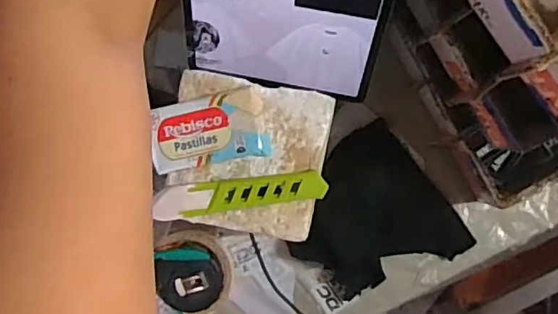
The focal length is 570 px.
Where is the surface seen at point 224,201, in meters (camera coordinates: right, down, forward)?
(-0.049, 0.040, 0.502)

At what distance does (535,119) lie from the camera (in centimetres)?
47.0

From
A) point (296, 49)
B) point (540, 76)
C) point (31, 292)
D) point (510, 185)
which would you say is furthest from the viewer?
point (510, 185)

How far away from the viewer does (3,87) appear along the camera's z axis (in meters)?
0.245

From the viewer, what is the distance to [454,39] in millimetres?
456

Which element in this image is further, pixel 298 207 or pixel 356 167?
pixel 356 167

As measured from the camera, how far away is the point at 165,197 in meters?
0.498

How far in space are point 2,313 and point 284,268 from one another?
45.2 cm

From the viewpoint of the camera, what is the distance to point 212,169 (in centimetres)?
51.1

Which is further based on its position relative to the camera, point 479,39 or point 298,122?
point 298,122

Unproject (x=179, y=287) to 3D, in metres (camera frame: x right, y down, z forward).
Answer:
(-0.104, 0.137, 0.583)

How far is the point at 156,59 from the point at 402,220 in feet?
1.035

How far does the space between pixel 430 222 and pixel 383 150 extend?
0.091 m

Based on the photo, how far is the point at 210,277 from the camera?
1.941 feet

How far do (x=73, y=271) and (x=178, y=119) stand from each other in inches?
11.89

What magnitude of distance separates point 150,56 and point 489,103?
13.64 inches

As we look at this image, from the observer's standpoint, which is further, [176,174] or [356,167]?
[356,167]

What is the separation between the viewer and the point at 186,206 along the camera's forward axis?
1.647ft

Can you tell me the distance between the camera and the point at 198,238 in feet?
2.016

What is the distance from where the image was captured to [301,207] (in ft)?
1.667

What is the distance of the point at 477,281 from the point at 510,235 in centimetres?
80.9

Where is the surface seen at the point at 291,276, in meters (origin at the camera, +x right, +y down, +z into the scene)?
(0.014, 0.133, 0.626)

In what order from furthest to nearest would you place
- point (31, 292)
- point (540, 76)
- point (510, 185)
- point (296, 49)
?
point (510, 185) > point (296, 49) > point (540, 76) > point (31, 292)
